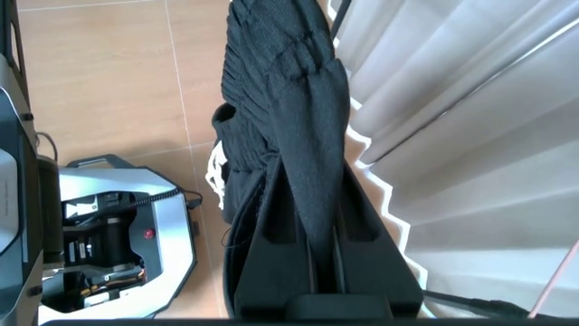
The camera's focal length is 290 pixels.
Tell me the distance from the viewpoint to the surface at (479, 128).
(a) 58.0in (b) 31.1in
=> (b) 31.1in
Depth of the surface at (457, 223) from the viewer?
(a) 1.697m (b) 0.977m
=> (b) 0.977m
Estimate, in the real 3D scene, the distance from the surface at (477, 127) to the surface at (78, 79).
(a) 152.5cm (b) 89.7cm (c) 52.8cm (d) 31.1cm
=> (a) 152.5cm
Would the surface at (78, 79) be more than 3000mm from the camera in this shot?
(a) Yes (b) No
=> (b) No
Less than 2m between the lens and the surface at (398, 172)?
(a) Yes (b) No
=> (a) Yes
